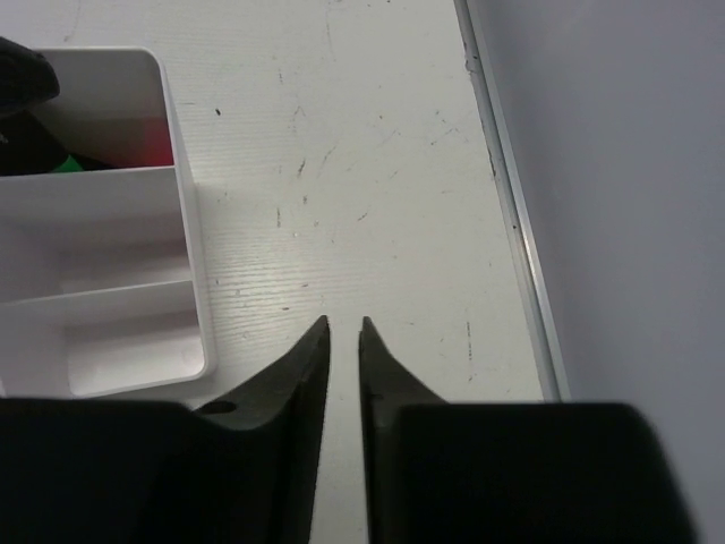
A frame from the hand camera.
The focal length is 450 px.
> Which is the far one, the spot at pixel (x=680, y=193) or the spot at pixel (x=24, y=392)?
(A) the spot at pixel (x=24, y=392)
(B) the spot at pixel (x=680, y=193)
(B) the spot at pixel (x=680, y=193)
> Going by depth from the camera, is the spot at pixel (x=334, y=424) the nearer one relative to the spot at pixel (x=158, y=82)?
(A) No
(B) Yes
(A) No
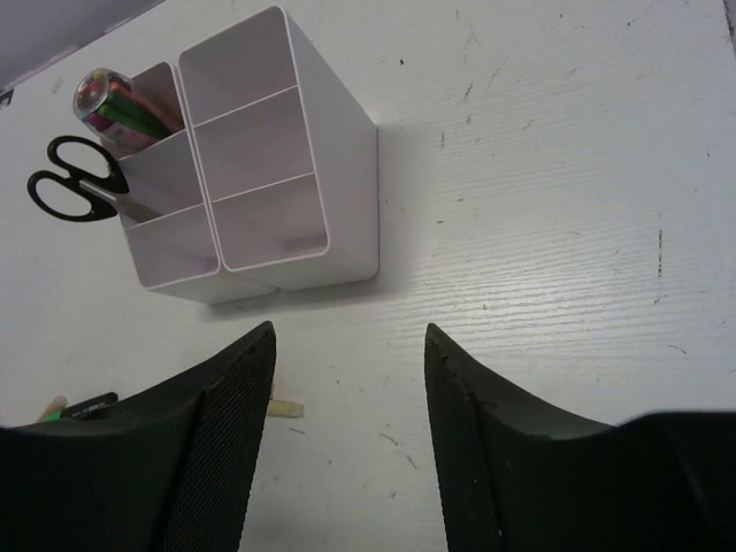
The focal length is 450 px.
> Which is the far one, the spot at pixel (x=109, y=312) or the spot at pixel (x=706, y=108)?
(A) the spot at pixel (x=706, y=108)
(B) the spot at pixel (x=109, y=312)
(B) the spot at pixel (x=109, y=312)
> Going by depth from the camera, is the spot at pixel (x=370, y=68) the nearer one relative to the spot at pixel (x=107, y=143)?
(A) No
(B) Yes
(A) No
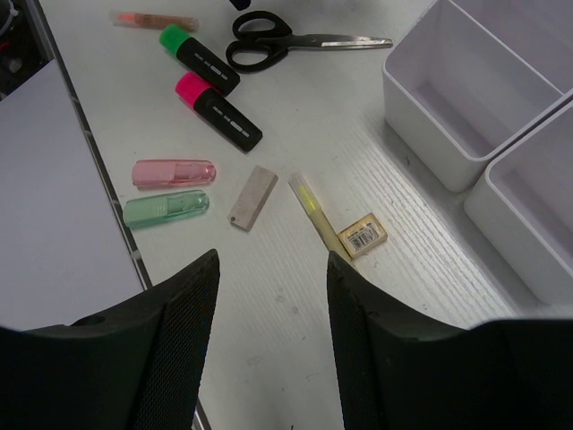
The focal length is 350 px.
> Which is the far one, the spot at pixel (x=205, y=90) or the spot at pixel (x=394, y=213)?
(A) the spot at pixel (x=394, y=213)
(B) the spot at pixel (x=205, y=90)
(B) the spot at pixel (x=205, y=90)
> Going by depth from the camera, is the spot at pixel (x=543, y=146) the nearer one relative to the spot at pixel (x=213, y=30)?
(A) No
(B) Yes
(B) Yes
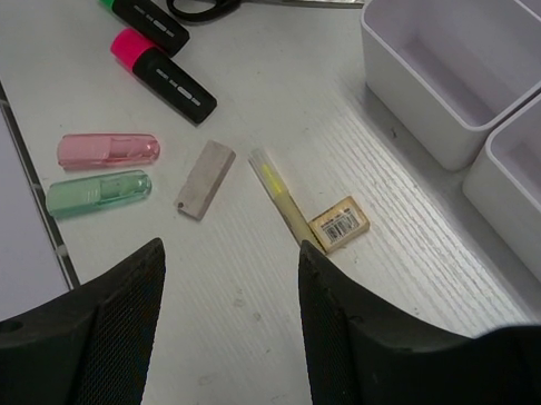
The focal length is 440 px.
> Going by depth from the camera, is the spot at pixel (x=232, y=347) the nearer one relative to the spot at pixel (x=134, y=371)?
(A) Yes
(B) No
(B) No
